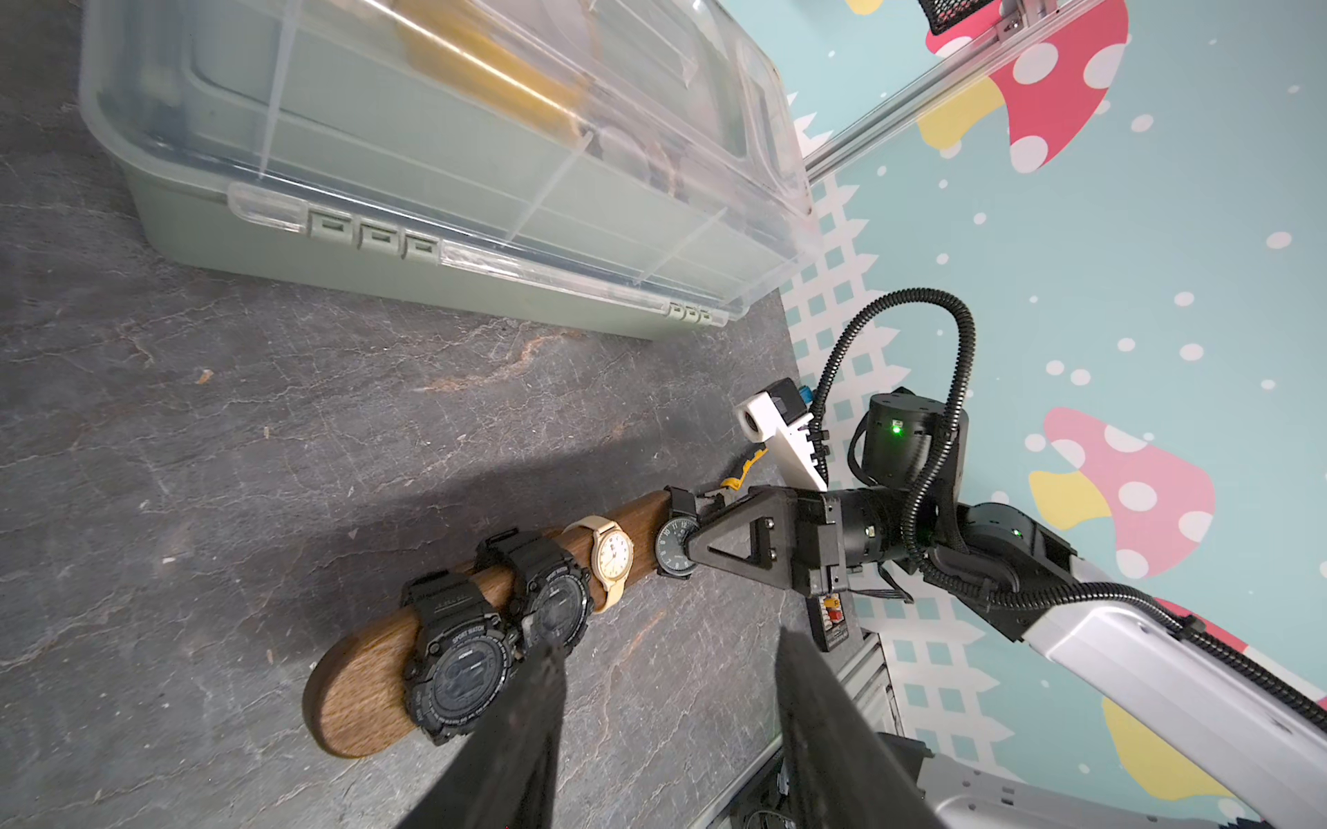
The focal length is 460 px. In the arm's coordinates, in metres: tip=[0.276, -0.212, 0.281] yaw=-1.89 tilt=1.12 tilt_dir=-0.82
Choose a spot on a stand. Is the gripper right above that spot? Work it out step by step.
Stand: at (360, 689)
Going straight down, the gripper lands at: (391, 651)
Offset right in the picture: about -0.008 m
Offset up in the picture: about -0.014 m
Picture right, in the arm's axes = (cos(yaw), sin(yaw)) = (cos(-1.89), sin(-1.89)) = (-0.314, -0.949)
Picture up, in the arm's axes = (-sin(yaw), cos(yaw)) = (0.949, -0.314)
Move = offset right * picture right + offset up * picture up = -0.008 * (-0.314, -0.949) + (-0.014) * (0.949, -0.314) = (-0.011, 0.012) m
Goal = tip + move = (0.276, -0.212) + (-0.011, 0.012) = (0.265, -0.200) m
Length of the move = sqrt((-0.011)^2 + 0.012^2) = 0.016 m
Lined up (within 0.02 m)? 0.016 < 0.02, so yes
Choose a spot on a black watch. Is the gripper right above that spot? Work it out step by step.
Black watch: at (674, 550)
Going straight down, the gripper lands at: (391, 651)
Offset right in the picture: about 0.181 m
Offset up in the picture: about 0.060 m
Picture right, in the arm's axes = (cos(yaw), sin(yaw)) = (cos(-1.89), sin(-1.89)) = (-0.314, -0.949)
Picture up, in the arm's axes = (-sin(yaw), cos(yaw)) = (0.949, -0.314)
Move = offset right * picture right + offset up * picture up = 0.181 * (-0.314, -0.949) + 0.060 * (0.949, -0.314) = (0.000, -0.191) m
Goal = tip + move = (0.276, -0.212) + (0.000, -0.191) = (0.276, -0.403) m
Length of the move = sqrt(0.000^2 + (-0.191)^2) = 0.191 m
Lined up (within 0.02 m)? 0.191 >= 0.02, so no
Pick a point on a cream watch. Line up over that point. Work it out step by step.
Cream watch: at (610, 553)
Going straight down, the gripper lands at: (391, 651)
Offset right in the picture: about 0.120 m
Offset up in the picture: about 0.052 m
Picture right, in the arm's axes = (cos(yaw), sin(yaw)) = (cos(-1.89), sin(-1.89)) = (-0.314, -0.949)
Picture up, in the arm's axes = (-sin(yaw), cos(yaw)) = (0.949, -0.314)
Move = offset right * picture right + offset up * picture up = 0.120 * (-0.314, -0.949) + 0.052 * (0.949, -0.314) = (0.012, -0.130) m
Goal = tip + move = (0.276, -0.212) + (0.012, -0.130) = (0.288, -0.342) m
Length of the move = sqrt(0.012^2 + (-0.130)^2) = 0.131 m
Already lined up (within 0.02 m)? 0.131 >= 0.02, so no
